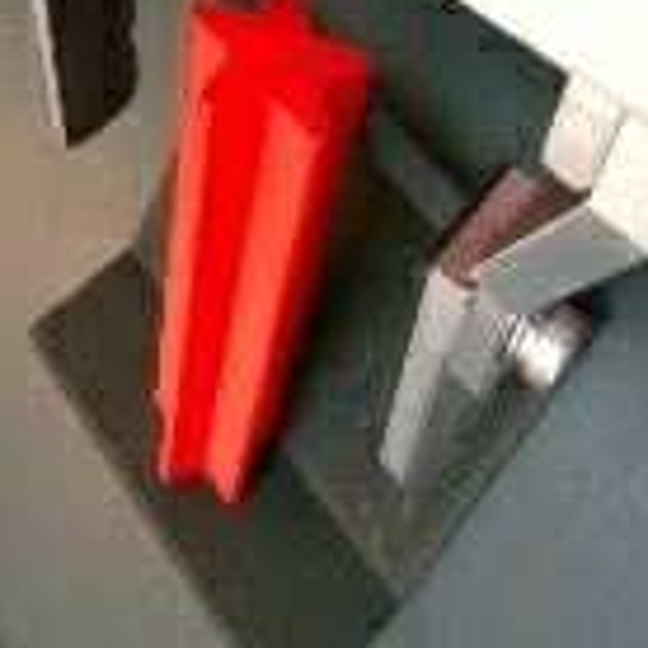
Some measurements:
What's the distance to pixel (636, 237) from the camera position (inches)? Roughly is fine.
4
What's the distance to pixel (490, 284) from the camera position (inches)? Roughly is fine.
4
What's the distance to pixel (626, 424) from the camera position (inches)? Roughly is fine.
7
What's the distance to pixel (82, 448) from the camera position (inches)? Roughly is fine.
10
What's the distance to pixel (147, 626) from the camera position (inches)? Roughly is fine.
10
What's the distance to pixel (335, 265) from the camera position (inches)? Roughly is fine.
8
